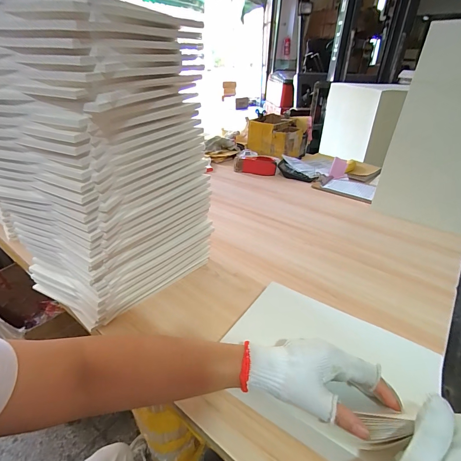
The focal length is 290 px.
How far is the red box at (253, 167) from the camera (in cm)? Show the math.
Edges: (234, 163), (276, 167)
True span ≈ 16.7 cm
Span in pixels = √((276 − 234)² + (167 − 163)²) = 42 px
Depth = focal length × true span / span in pixels = 290 × 16.7 / 42 = 115.3 cm
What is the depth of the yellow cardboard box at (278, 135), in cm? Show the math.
Edges: (247, 132), (310, 132)
True span ≈ 28.6 cm
Span in pixels = 310 − 247 = 63 px
Depth = focal length × true span / span in pixels = 290 × 28.6 / 63 = 131.7 cm
